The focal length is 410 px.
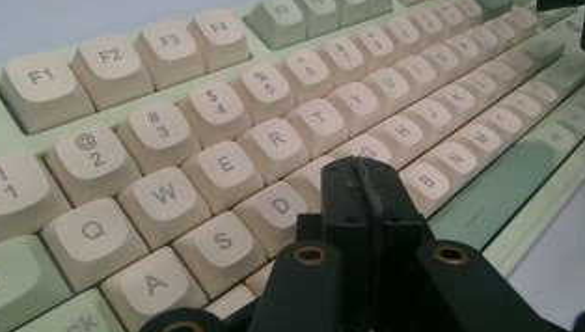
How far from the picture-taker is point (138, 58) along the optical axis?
12.4cm

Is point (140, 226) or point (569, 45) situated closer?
point (140, 226)

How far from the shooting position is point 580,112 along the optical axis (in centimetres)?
17.7

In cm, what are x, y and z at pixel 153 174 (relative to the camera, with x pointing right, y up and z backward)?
(-3.6, -0.2, -10.8)

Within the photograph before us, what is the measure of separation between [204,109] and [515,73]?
14.6cm

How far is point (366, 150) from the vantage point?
0.133 meters

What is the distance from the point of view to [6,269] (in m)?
0.086

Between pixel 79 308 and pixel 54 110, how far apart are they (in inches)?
2.18

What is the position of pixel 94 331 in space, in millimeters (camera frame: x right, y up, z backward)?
(-40, -34, -83)

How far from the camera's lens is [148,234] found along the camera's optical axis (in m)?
0.100

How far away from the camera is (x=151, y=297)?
8.9cm

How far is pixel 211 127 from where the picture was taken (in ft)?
0.395

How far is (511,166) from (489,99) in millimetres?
34

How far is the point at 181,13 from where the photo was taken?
0.676ft

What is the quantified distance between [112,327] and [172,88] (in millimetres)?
74

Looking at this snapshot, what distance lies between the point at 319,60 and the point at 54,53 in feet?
0.271

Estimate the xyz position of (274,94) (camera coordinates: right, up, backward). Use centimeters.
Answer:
(-0.6, 2.3, -13.3)

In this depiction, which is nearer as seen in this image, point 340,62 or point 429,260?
point 429,260

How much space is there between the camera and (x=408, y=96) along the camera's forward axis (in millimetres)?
157

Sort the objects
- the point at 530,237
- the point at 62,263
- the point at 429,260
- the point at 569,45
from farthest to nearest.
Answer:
the point at 569,45 → the point at 530,237 → the point at 62,263 → the point at 429,260

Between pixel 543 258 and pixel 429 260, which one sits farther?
pixel 543 258

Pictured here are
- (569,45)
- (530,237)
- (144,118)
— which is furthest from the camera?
(569,45)

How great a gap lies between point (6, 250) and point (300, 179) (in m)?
0.072
